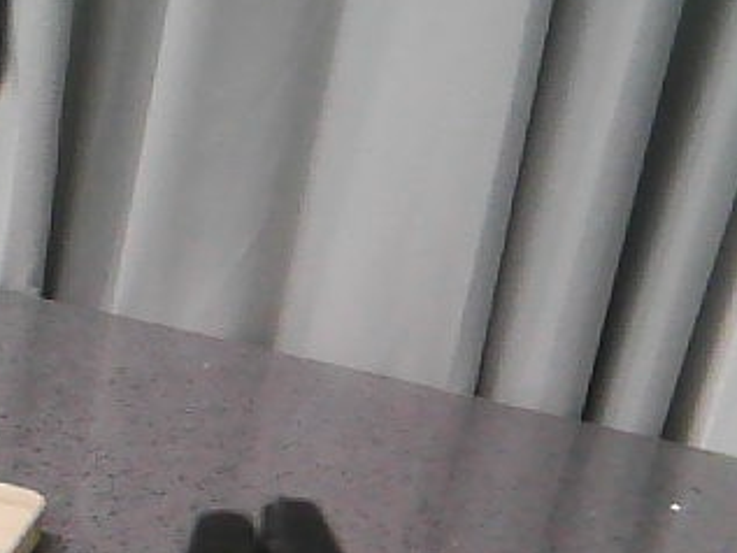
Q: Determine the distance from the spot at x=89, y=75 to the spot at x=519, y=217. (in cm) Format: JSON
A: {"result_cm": 29.4}
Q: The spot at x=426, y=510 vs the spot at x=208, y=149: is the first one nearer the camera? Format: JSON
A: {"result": true}
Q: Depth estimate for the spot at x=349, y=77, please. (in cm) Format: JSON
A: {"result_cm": 73.5}
